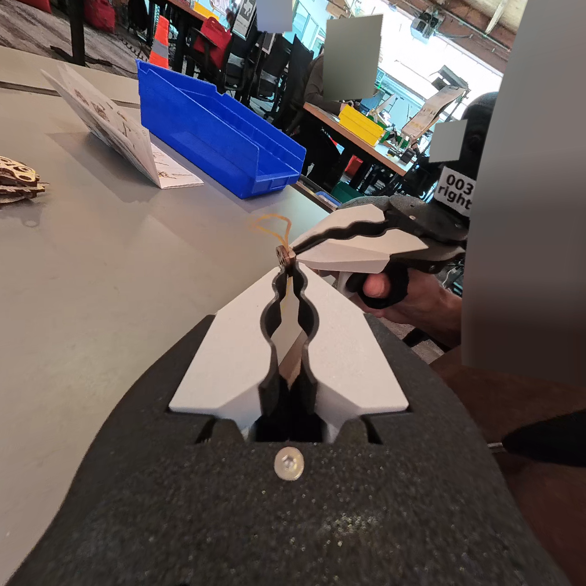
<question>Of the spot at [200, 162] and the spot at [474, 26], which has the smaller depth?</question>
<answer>The spot at [200, 162]</answer>
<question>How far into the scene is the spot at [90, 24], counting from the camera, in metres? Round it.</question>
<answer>3.3 metres</answer>
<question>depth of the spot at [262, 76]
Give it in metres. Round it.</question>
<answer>3.1 metres</answer>
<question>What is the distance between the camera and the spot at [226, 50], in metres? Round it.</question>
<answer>2.3 metres</answer>
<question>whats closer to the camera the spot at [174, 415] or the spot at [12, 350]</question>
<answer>The spot at [174, 415]</answer>
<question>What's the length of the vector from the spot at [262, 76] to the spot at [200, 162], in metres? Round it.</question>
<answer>3.6 metres</answer>
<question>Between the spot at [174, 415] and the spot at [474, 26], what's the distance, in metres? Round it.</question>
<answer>7.7 metres</answer>
